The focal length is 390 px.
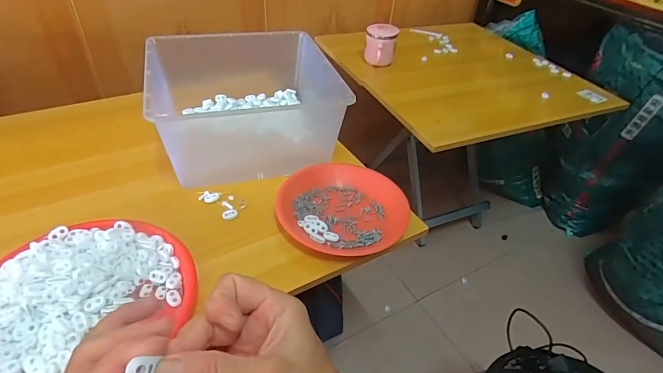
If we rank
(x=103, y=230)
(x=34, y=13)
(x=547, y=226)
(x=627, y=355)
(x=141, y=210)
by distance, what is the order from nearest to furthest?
(x=103, y=230) < (x=141, y=210) < (x=34, y=13) < (x=627, y=355) < (x=547, y=226)

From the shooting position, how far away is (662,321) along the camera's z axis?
36.06 inches

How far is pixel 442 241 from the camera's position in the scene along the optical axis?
118.8cm

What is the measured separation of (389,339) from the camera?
998 millimetres

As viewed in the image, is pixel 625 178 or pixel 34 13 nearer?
pixel 34 13

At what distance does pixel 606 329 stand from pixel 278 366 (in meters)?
1.147

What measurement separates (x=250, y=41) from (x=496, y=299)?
0.908 meters

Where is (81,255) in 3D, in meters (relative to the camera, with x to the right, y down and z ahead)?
(-0.295, 0.081, 0.466)

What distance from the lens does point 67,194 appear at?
56.6 centimetres

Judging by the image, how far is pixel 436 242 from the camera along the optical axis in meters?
1.184

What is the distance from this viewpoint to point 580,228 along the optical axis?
1210 millimetres

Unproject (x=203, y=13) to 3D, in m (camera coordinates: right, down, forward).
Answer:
(-0.314, -0.424, 0.969)

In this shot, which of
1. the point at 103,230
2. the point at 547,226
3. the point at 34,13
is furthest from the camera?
the point at 547,226

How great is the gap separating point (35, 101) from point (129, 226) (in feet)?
1.963

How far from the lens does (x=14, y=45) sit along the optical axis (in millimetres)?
813

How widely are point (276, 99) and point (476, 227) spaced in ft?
2.552

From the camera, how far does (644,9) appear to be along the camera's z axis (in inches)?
37.15

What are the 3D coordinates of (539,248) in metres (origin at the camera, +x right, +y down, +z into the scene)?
(0.605, 0.181, 1.147)

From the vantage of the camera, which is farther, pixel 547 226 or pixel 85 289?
pixel 547 226

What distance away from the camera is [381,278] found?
3.504ft

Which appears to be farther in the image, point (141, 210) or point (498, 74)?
point (498, 74)

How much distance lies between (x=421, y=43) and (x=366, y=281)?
2.206 feet

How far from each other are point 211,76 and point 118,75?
13.23 inches
